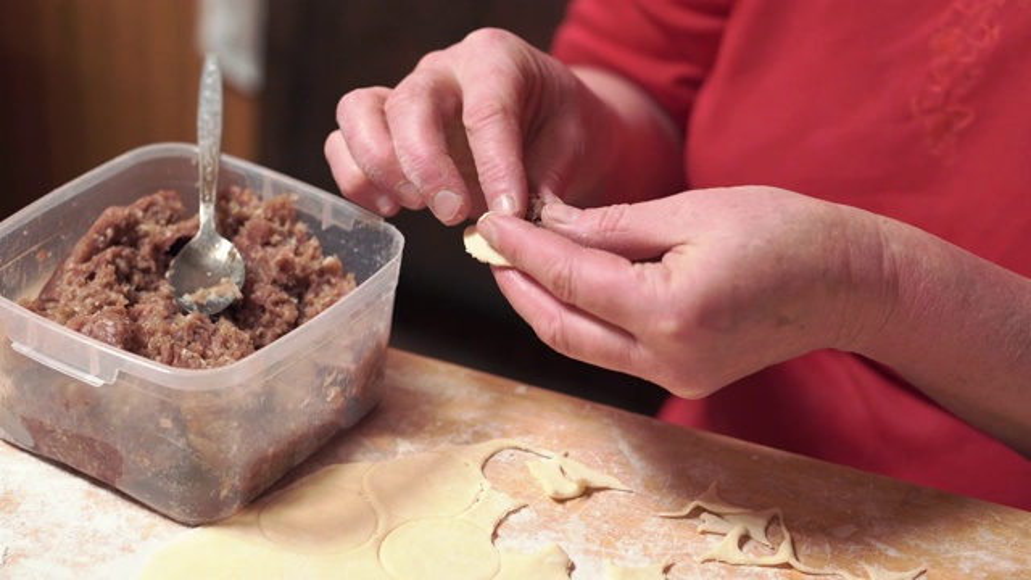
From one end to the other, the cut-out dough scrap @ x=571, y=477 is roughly 4.7 cm.
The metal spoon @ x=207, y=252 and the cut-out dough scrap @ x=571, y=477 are 19.6 cm apart.
